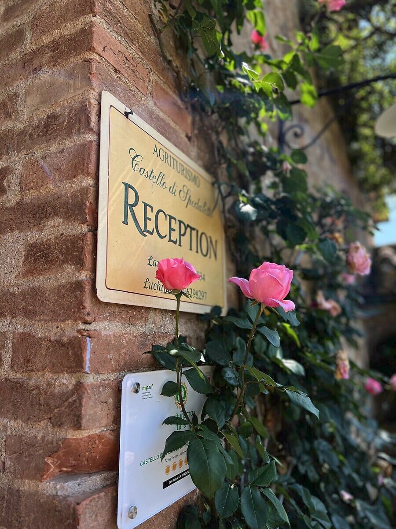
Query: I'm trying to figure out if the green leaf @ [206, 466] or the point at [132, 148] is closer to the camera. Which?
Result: the green leaf @ [206, 466]
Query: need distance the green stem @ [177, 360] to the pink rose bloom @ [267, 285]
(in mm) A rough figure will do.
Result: 148 millimetres
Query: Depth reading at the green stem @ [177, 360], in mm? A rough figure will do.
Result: 744 millimetres
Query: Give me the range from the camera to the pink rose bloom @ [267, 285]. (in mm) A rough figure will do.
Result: 753 millimetres
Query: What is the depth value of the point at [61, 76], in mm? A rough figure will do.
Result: 753 millimetres
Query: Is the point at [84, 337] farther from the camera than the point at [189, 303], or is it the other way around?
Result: the point at [189, 303]
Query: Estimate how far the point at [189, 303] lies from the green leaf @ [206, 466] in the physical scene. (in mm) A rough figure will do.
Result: 278 millimetres
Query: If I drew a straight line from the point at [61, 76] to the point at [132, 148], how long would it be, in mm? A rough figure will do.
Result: 125 millimetres
